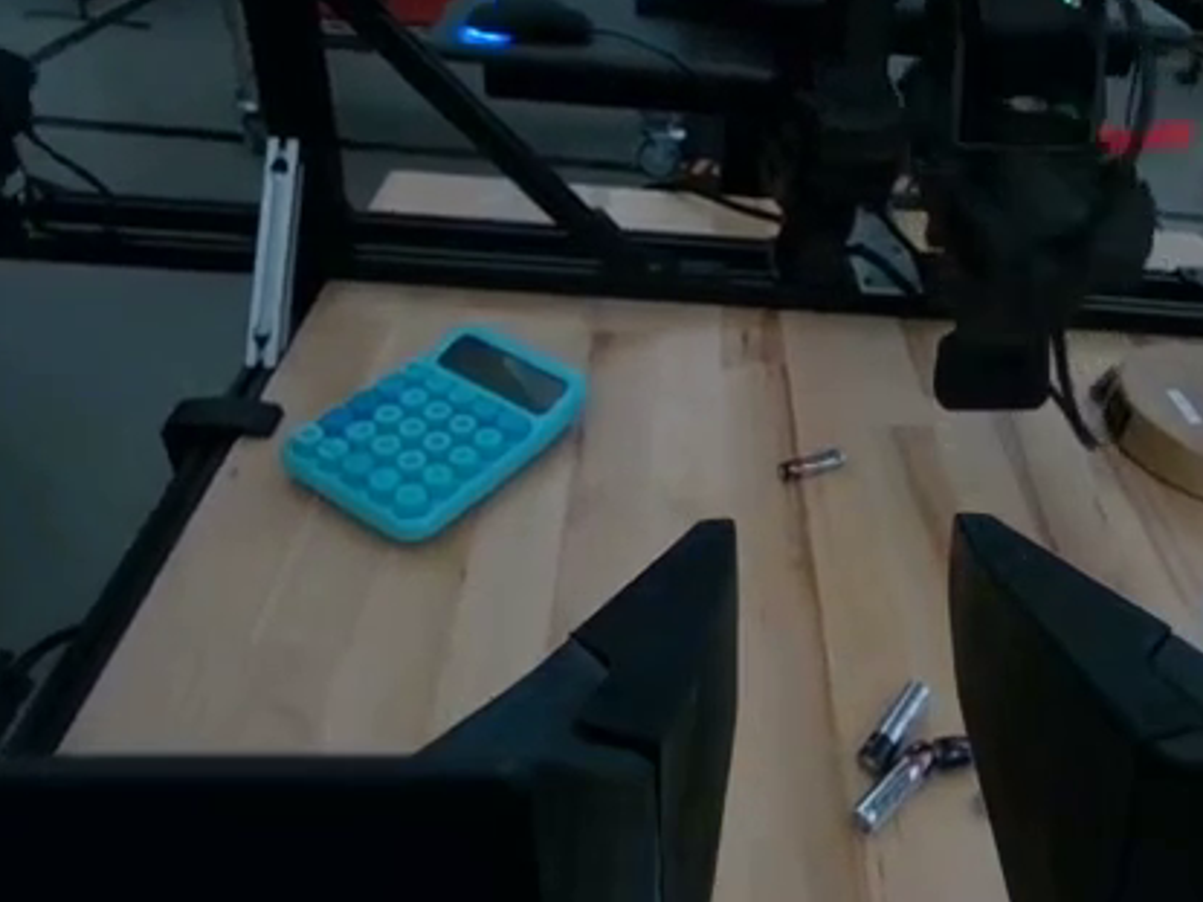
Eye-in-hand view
Operator: A tool is carried from the blue calculator straight over to the single battery at pixel column 807, row 468. Does it head right or left in the picture?
Robot: right
Operator: From the camera's view, which side of the single battery at pixel column 807, row 468 should you push, right or left, to slide it away from the blue calculator?
Robot: left
